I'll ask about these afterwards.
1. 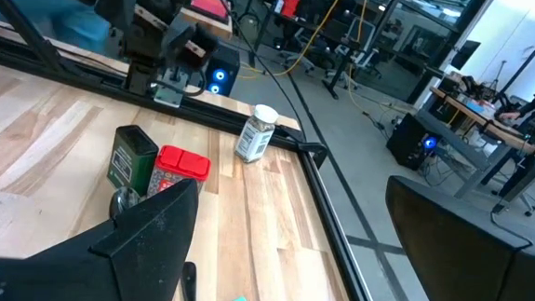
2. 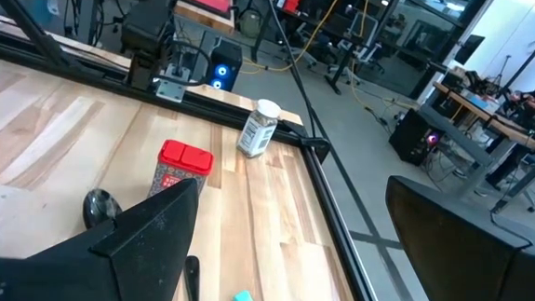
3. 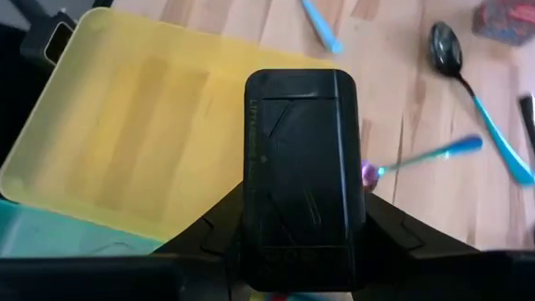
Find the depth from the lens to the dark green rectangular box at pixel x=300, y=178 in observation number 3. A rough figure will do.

76 millimeters

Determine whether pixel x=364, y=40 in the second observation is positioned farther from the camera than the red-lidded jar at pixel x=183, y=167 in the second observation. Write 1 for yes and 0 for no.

1

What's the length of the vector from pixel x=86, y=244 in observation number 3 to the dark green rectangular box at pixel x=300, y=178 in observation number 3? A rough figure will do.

297 millimeters

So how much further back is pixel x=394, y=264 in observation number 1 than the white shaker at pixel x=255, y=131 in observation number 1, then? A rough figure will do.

1385 millimeters

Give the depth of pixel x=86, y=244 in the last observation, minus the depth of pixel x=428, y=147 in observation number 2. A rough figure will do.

-3025 millimeters

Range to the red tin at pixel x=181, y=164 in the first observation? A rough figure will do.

374 millimeters

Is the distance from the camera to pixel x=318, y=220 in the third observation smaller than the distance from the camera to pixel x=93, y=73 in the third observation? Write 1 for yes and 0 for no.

1

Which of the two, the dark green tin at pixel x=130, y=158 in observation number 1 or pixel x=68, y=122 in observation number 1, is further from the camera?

pixel x=68, y=122 in observation number 1

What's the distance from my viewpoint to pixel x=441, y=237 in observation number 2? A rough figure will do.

85 millimeters

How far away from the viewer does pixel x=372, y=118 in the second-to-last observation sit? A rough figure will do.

4358 millimeters

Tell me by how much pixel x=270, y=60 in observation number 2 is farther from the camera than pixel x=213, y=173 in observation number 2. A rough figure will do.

3945 millimeters

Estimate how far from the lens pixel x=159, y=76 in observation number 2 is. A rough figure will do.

603 millimeters

